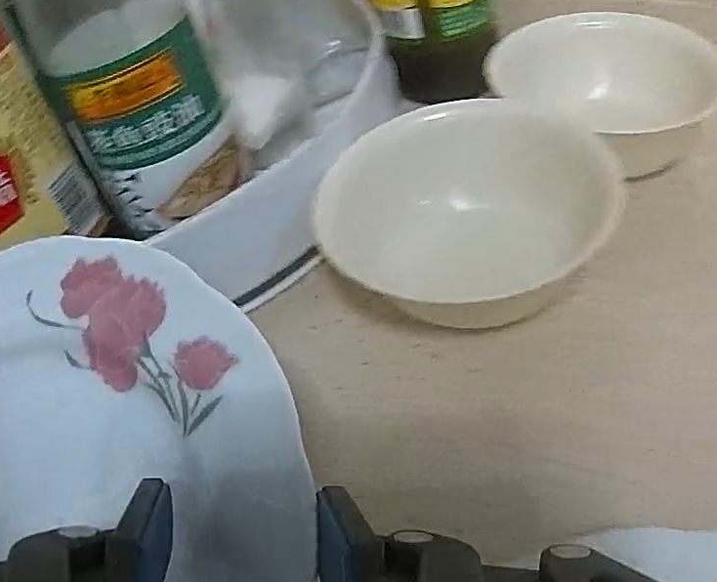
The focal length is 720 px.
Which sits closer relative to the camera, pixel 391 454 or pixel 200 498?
pixel 200 498

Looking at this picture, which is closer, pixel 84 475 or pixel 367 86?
pixel 84 475

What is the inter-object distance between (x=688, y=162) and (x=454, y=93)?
13.2 centimetres

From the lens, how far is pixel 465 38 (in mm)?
367

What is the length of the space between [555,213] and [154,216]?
0.522 feet

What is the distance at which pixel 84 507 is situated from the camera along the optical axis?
15.8cm

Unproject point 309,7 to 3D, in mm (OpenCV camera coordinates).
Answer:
(-22, -148, 361)

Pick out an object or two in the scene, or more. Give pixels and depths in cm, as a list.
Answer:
- bottle rack (278, 210): 28.1 cm
- flowered plate (54, 376): 17.4 cm
- cream bowls (464, 220): 30.7 cm
- beige worktop (669, 395): 23.5 cm

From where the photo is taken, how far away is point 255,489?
0.141 metres

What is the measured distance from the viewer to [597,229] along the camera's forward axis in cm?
24.0

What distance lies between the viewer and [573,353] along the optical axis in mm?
257

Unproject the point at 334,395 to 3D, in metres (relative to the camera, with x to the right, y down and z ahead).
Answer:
(-0.008, 0.038, 0.267)

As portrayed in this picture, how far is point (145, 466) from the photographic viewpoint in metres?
0.157

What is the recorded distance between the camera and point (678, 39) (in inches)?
12.73

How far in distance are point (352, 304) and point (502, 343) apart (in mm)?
66

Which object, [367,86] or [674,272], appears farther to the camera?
[367,86]

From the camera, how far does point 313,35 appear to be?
342 millimetres

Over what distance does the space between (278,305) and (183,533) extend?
0.560ft
